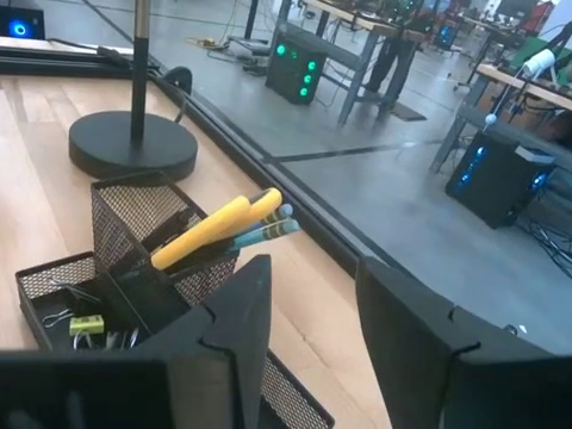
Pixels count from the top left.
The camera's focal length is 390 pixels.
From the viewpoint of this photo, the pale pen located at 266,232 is 0.7 ft away.
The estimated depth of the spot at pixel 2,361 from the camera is 0.1 ft.
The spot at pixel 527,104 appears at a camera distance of 9.2 ft.
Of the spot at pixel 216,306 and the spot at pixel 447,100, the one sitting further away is the spot at pixel 447,100.
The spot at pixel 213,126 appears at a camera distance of 1.9 ft.
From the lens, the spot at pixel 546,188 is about 8.5 ft away.
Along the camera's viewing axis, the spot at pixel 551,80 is 8.6 ft out.
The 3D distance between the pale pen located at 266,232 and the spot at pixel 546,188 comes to 9.8 ft.
